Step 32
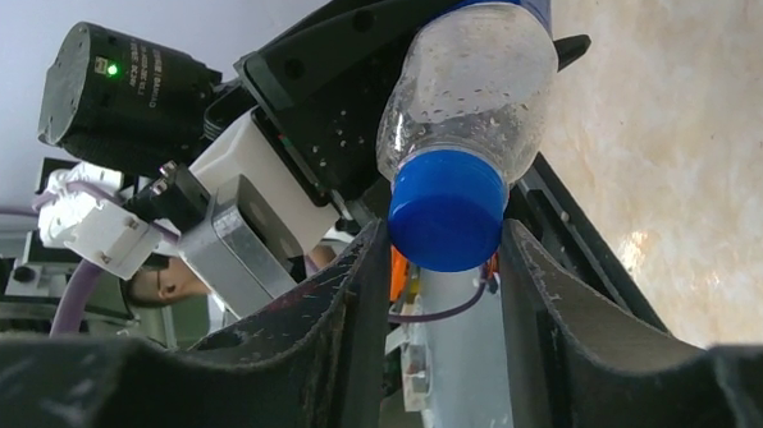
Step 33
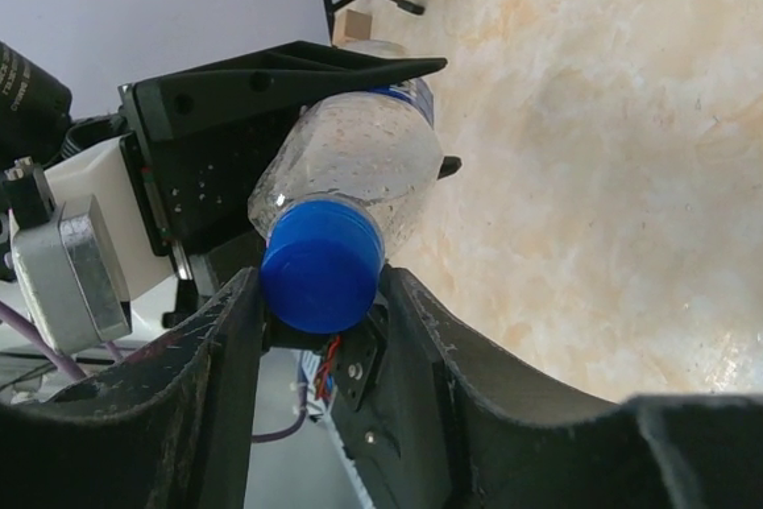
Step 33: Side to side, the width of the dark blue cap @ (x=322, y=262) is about 0.029 meters.
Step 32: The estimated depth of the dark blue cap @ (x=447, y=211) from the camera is 0.135 meters.
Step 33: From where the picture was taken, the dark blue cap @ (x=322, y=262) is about 0.139 meters away.
